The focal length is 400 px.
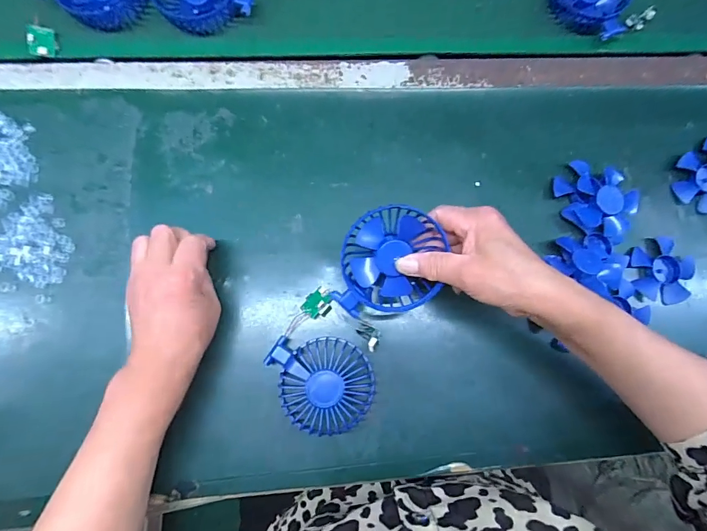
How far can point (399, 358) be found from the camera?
393mm

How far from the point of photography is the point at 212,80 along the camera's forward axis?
437 mm

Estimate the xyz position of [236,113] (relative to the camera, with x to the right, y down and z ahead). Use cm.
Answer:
(-11.9, -15.9, 42.7)

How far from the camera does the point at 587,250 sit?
38.6 cm

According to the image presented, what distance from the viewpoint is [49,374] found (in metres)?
0.41

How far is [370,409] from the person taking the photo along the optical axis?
0.38 meters

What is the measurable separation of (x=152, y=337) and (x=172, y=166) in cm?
18.2

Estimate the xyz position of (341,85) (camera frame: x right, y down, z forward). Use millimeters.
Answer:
(-11, -196, 436)

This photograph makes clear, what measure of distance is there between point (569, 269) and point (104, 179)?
473mm

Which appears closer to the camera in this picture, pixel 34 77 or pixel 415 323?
pixel 415 323

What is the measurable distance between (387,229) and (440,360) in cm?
15.4

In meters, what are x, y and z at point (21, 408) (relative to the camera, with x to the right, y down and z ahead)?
(-0.309, 0.135, 0.405)

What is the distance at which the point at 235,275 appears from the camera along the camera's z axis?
40.5 cm

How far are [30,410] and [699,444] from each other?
58.0 cm

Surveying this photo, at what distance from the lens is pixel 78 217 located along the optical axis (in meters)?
0.42

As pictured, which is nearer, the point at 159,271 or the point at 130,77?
the point at 159,271

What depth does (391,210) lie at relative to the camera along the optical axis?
1.120 ft

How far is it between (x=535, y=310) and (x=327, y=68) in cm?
33.4

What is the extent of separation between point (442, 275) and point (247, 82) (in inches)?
11.88

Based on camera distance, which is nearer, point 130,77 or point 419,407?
point 419,407

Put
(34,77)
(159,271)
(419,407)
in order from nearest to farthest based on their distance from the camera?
(159,271)
(419,407)
(34,77)

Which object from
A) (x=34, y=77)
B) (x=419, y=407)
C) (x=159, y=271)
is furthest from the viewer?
(x=34, y=77)

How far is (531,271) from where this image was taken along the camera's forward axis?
0.29m
